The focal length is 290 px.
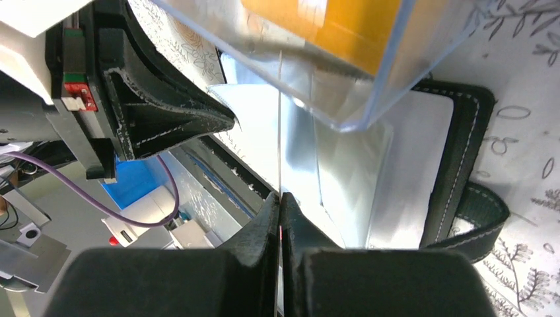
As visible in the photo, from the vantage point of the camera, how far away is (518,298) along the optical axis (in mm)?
129

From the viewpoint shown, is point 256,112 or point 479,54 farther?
point 256,112

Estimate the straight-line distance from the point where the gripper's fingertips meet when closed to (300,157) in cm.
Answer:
4.4

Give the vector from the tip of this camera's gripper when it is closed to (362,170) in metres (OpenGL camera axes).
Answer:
(0.043, 0.014, -0.002)

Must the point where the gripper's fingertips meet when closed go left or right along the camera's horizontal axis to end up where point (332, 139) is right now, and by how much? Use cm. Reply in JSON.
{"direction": "right", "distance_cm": 2.8}

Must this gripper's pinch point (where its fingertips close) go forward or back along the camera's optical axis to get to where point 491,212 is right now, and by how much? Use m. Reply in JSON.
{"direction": "back", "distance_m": 0.037}

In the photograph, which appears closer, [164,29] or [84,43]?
[84,43]

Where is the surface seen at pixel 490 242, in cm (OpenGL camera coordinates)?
(8.6, -3.4, -11.7)

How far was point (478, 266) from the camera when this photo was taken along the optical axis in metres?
0.135

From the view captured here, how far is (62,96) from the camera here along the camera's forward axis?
0.371 ft

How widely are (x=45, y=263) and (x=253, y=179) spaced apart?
801 mm

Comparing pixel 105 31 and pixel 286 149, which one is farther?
pixel 286 149

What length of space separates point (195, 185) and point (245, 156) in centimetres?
23.3

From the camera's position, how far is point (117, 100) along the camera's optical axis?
138mm

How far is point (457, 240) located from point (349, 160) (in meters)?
0.063

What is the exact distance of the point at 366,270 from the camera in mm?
32

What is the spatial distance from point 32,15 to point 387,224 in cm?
17.9

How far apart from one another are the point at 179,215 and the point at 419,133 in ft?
2.424

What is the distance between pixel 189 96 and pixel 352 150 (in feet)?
0.362

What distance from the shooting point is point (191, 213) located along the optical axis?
67.4 cm

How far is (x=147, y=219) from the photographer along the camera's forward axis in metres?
0.680

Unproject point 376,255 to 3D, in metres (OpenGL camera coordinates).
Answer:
(0.011, -0.011, -0.033)

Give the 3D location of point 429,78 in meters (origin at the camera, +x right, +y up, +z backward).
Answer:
(0.054, 0.031, -0.104)

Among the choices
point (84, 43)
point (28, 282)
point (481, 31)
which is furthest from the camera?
point (28, 282)

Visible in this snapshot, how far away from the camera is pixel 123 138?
170 millimetres

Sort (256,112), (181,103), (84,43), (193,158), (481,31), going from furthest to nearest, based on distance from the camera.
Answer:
1. (193,158)
2. (256,112)
3. (181,103)
4. (84,43)
5. (481,31)

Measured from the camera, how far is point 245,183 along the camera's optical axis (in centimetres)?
30.2
